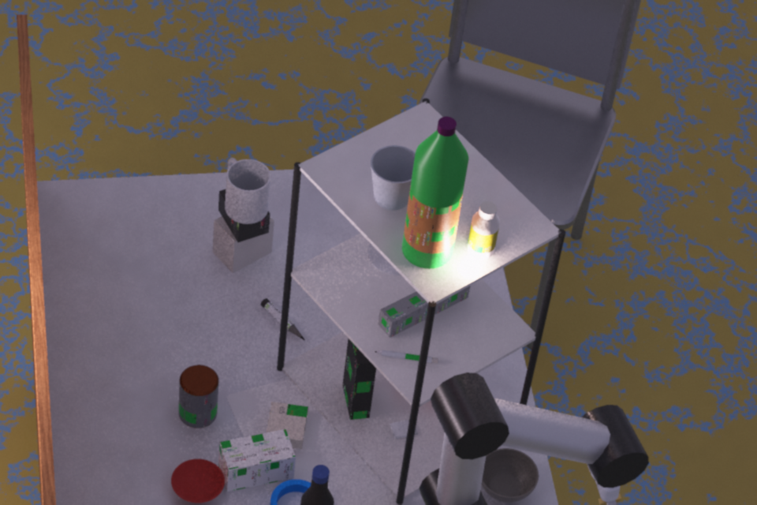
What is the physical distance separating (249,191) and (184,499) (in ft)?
2.028

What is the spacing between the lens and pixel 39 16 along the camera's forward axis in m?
5.936

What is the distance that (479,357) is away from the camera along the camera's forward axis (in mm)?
4055

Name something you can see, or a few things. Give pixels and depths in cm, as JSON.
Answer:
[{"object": "box", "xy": [256, 460], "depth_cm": 414.0}, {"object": "marker", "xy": [277, 316], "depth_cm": 444.0}]

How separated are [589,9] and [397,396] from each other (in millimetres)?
1173

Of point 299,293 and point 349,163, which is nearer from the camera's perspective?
point 349,163

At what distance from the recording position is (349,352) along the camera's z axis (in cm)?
423.5

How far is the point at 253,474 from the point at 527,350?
1.331 meters

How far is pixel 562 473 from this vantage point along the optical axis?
16.767ft

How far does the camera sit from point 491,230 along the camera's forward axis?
12.381 ft

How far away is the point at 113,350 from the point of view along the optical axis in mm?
4369

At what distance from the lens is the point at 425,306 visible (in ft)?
13.348

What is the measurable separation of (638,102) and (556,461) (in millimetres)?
1214

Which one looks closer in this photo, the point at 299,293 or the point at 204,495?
the point at 204,495

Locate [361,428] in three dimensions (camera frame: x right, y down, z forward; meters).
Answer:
(-0.033, 0.337, 4.287)

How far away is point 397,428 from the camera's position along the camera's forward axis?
14.050ft

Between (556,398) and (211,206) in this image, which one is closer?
(211,206)

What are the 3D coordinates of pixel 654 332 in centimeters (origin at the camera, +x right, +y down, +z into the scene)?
(66.9, 19.4, 540.8)
